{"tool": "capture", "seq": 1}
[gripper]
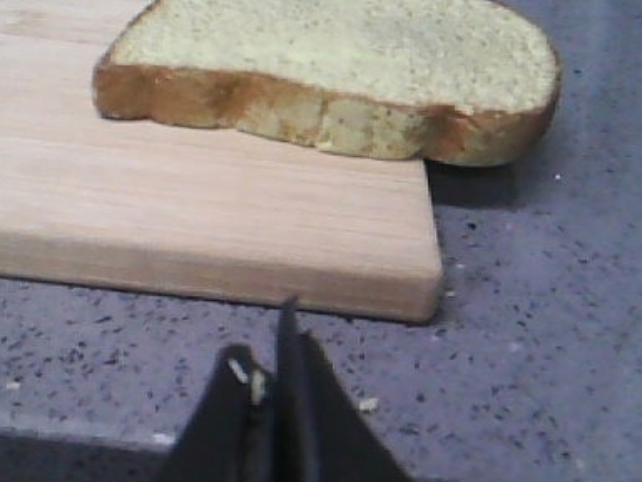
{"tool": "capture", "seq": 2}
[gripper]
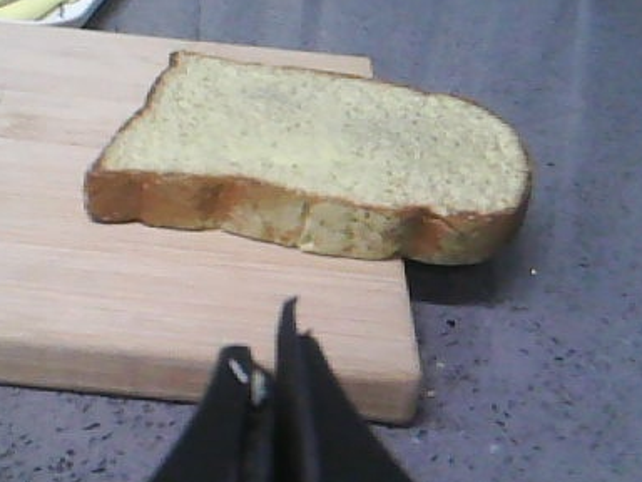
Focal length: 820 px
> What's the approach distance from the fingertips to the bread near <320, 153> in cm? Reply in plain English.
Depth-wise, along the approach, the bread near <320, 153> lies in front of the fingers by 16.6 cm.
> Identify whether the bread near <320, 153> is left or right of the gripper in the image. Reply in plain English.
The bread near <320, 153> lies to the gripper's right.
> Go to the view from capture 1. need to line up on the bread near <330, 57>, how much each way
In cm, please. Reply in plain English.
The gripper is lined up with the bread near <330, 57> once it moves 1.9 cm right and 1.6 cm up.
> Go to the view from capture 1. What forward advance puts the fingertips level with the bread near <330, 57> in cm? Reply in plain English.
Looking down the gripper's axis, the fingertips are behind the bread near <330, 57> by 15.9 cm.
